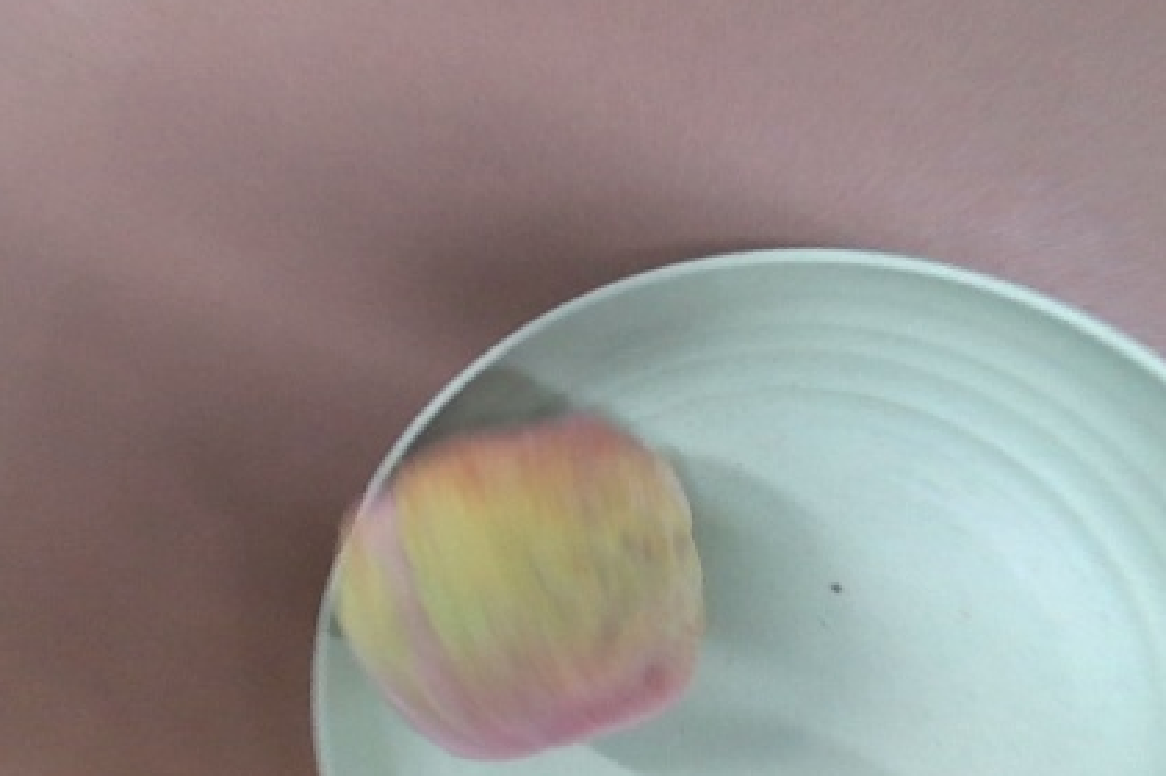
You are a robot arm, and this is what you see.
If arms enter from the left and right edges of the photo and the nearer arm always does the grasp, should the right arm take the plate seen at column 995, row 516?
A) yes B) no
A
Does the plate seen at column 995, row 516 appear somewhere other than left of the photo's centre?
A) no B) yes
B
